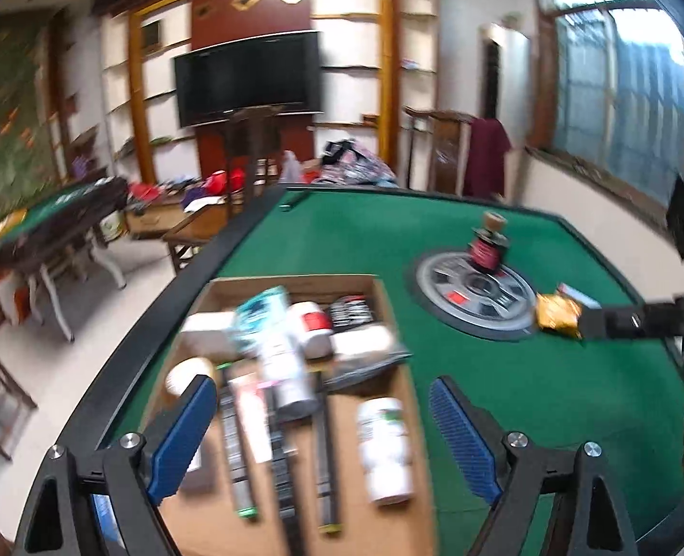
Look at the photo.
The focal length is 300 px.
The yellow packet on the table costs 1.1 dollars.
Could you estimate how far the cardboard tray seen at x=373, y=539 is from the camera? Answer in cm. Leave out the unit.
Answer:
14.2
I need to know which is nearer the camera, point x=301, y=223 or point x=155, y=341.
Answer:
point x=155, y=341
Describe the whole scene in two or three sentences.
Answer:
A green-topped table with a dark border fills much of the view, holding a cardboard box of assorted bottles, packets and slim black items, with a dark red bottle on a round grey panel further back. Behind it are wooden chairs, a pile of clothes and a wall-mounted TV between shelves. Another green-topped table stands on the left, and a large window is on the right.
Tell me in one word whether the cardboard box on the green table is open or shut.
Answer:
Open
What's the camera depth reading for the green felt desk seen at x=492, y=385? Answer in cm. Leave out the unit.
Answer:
26.1
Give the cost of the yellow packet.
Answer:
The yellow packet costs 1.1 dollars.
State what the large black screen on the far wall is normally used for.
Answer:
It is normally used for watching programmes and videos.
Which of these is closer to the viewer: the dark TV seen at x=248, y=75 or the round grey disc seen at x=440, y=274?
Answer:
round grey disc
